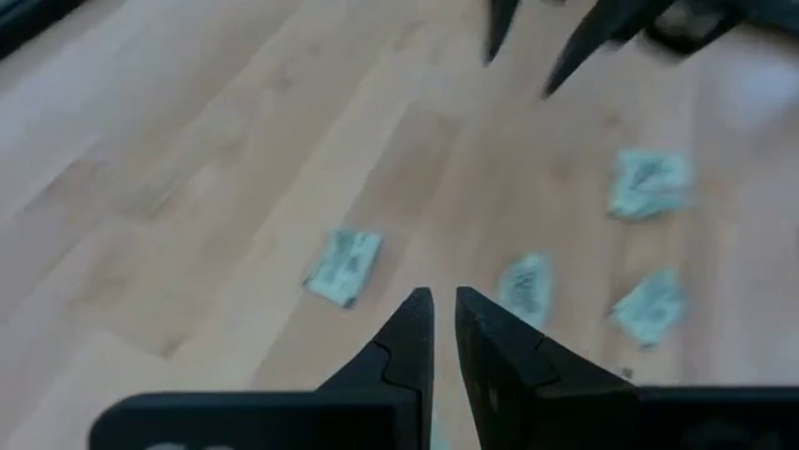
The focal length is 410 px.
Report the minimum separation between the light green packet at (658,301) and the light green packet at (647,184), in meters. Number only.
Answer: 0.042
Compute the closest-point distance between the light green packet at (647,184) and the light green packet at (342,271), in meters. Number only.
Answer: 0.179
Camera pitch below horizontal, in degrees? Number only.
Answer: 60
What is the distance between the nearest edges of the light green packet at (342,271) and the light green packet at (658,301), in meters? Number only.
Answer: 0.158
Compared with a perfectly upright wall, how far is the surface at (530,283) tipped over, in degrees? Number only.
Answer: 82
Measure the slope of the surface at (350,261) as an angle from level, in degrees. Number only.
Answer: 8
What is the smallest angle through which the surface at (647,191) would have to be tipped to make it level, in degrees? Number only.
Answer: 1
